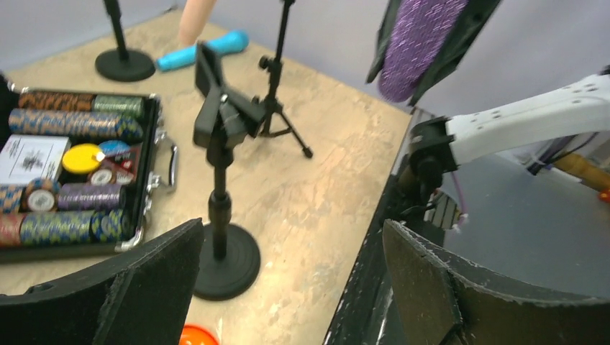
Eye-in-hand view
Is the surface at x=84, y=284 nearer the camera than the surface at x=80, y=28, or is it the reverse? the surface at x=84, y=284
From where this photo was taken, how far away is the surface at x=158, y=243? 4.2 in
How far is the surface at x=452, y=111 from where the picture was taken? 29.5 in
